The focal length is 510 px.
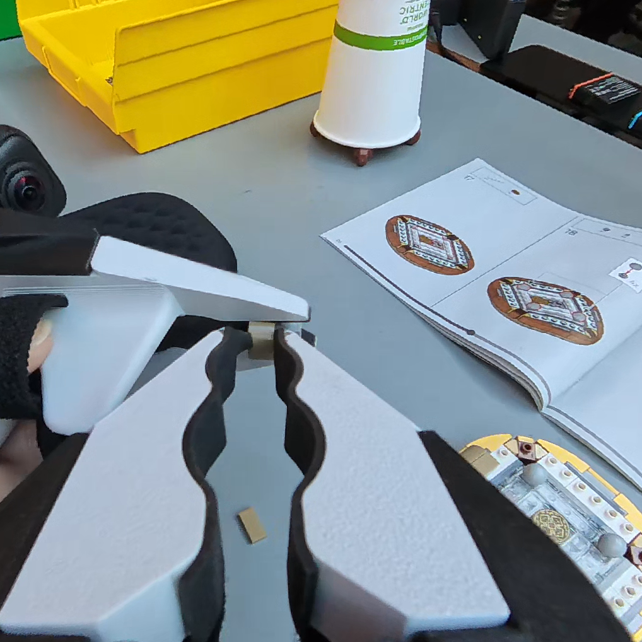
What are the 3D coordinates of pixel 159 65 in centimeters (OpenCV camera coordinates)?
(-12.7, -19.4, 40.5)

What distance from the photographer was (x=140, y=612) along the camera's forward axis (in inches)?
2.35

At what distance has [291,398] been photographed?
103 mm

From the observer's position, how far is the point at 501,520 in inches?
3.07

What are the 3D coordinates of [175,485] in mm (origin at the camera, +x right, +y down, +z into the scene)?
(-24, 27, 79)

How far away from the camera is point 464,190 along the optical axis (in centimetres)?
44.5

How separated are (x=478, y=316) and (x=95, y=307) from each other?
250 millimetres

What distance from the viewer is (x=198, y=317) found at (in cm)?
16.6

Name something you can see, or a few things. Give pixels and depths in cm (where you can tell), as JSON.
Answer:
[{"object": "yellow bin", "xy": [181, 34], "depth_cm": 40.0}, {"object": "grey table", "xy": [247, 191], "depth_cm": 42.3}, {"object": "open instruction booklet", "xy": [608, 328], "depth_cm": 32.8}, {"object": "upturned paper cup", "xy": [375, 53], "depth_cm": 40.6}, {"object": "tan tile", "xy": [251, 525], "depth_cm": 23.3}, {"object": "small tan brick", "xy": [261, 339]}]

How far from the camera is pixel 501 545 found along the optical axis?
0.07m

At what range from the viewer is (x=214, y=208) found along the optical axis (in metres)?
0.41

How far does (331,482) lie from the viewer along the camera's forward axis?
8.3cm
